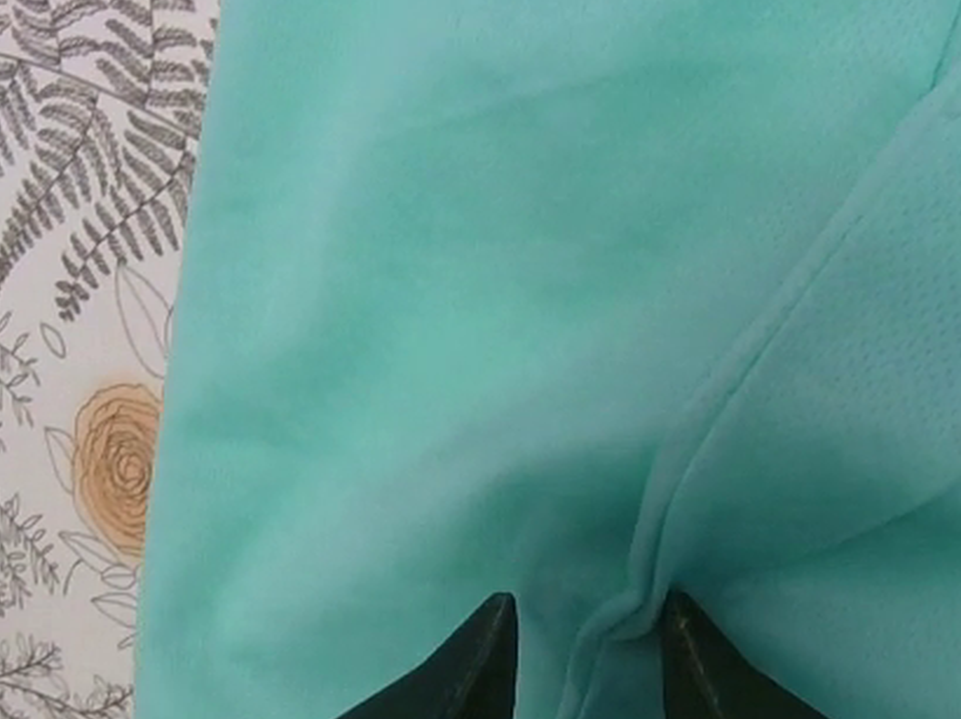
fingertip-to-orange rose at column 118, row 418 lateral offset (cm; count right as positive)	-10
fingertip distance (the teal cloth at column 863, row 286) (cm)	7
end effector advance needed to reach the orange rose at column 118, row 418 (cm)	6
